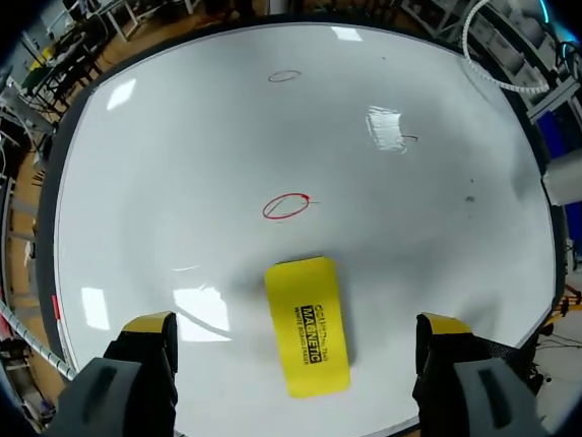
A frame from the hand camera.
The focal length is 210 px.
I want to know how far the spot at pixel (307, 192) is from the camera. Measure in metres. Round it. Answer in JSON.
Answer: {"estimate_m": 0.18}
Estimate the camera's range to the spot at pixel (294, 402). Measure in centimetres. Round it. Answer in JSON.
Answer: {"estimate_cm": 14}
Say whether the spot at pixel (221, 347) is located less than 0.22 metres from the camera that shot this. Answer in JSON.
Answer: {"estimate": true}
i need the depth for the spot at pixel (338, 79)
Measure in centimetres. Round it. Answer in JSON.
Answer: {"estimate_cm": 21}
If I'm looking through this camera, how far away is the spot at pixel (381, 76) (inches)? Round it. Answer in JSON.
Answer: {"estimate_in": 8}
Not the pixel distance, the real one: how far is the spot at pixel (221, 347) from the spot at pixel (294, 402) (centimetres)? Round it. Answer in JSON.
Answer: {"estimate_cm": 9}
